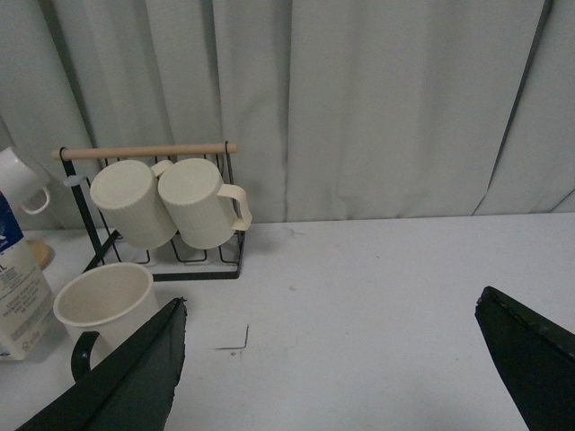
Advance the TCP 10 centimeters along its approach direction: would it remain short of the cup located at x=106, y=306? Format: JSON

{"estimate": true}

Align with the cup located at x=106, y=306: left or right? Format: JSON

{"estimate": "left"}

